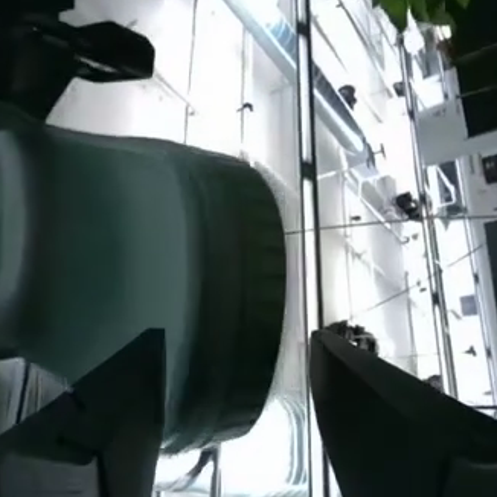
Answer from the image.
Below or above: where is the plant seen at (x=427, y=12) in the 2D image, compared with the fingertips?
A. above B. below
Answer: A.
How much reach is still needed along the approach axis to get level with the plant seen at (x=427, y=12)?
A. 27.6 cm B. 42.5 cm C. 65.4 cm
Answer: A.
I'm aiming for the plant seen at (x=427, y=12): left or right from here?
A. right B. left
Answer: A.
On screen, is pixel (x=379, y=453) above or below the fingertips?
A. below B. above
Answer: A.
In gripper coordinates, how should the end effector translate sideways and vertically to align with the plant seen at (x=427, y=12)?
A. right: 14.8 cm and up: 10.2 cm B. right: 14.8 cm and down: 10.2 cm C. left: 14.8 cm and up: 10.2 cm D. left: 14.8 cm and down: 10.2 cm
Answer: A.
